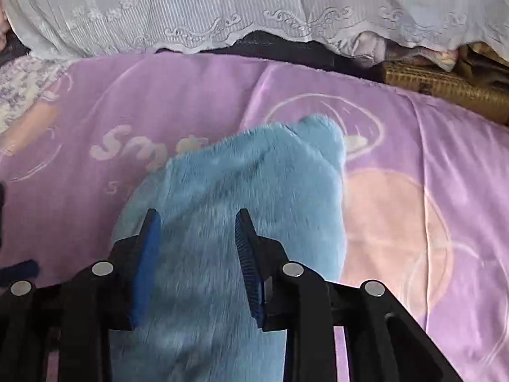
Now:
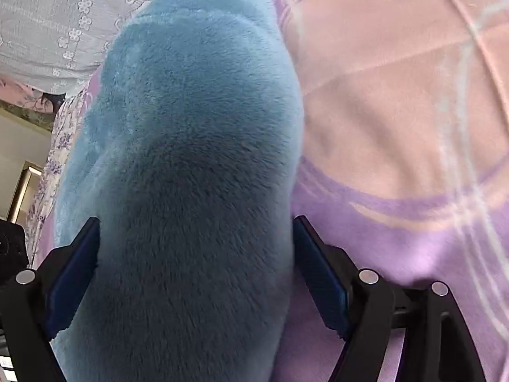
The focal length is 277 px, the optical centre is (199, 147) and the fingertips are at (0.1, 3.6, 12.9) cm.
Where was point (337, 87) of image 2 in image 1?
[360, 245]
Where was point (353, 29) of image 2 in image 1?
[376, 218]
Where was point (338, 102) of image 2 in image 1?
[357, 253]
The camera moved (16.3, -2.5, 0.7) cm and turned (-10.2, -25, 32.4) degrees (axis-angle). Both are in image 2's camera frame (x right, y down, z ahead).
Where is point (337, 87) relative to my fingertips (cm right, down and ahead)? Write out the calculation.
Same point in image 1: (360, 245)
Lens distortion: too large to triangulate
Depth by eye ~ 11.7 cm
Right of the camera ~ 6.5 cm
Down from the camera ~ -2.8 cm
From the fingertips = (right, down, depth) - fingertips = (6.5, -2.8, 11.7) - (0.1, 3.6, 12.9) = (6.4, -6.4, -1.2) cm
Between the fingers? no
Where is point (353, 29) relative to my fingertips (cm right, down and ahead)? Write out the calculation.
Same point in image 1: (376, 218)
Lens distortion: too large to triangulate
Depth by eye ~ 11.6 cm
Right of the camera ~ 7.9 cm
Down from the camera ~ -6.0 cm
From the fingertips = (right, down, depth) - fingertips = (7.9, -6.0, 11.6) - (0.1, 3.6, 12.9) = (7.8, -9.6, -1.3) cm
Between the fingers? no
